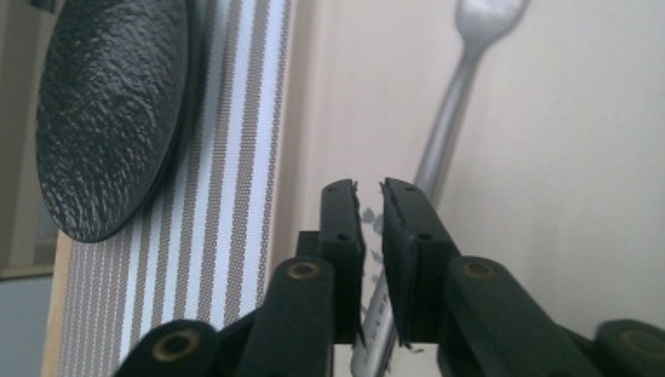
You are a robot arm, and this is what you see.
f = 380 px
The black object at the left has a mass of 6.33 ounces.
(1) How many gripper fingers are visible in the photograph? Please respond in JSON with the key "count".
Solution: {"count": 2}
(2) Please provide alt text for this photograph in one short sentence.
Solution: A black robotic gripper is positioned over a silver utensil on a beige surface, with a dark oval object to the left.
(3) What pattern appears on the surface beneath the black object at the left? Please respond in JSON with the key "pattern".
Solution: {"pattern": "stripes"}
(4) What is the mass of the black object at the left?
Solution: The black object at the left has a mass of 6.33 ounces.
(5) What distance is the spot at pixel (70, 4) from the camera at?
Solution: about 0.289m
